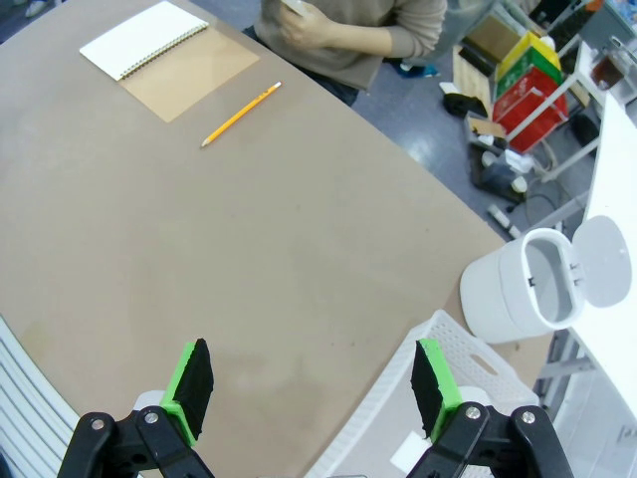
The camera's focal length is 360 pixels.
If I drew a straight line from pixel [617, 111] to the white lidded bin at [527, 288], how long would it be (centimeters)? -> 126.6cm or so.
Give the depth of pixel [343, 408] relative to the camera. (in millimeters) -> The camera is 410mm from pixel [343, 408].
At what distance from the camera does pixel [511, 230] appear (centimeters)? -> Estimated at 170.2cm.
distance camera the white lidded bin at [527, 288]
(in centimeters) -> 37.3cm or so.
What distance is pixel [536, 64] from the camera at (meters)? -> 1.755m, roughly.
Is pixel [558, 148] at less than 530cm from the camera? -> Yep
